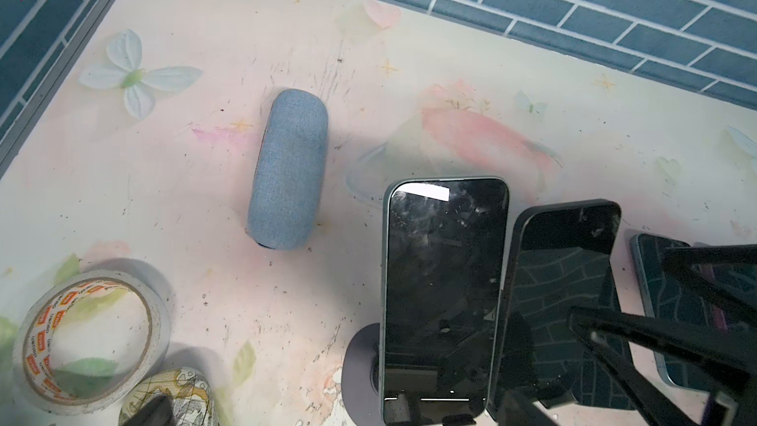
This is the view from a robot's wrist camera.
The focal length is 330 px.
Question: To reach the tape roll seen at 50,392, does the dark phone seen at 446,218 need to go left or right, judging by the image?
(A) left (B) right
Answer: A

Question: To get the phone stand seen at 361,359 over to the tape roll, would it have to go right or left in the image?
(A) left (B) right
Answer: A

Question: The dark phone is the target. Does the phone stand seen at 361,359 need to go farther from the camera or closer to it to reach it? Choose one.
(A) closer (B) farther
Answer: A

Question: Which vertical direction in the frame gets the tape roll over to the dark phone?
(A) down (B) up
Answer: B

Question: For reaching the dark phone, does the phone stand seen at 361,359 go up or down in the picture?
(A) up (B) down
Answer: A

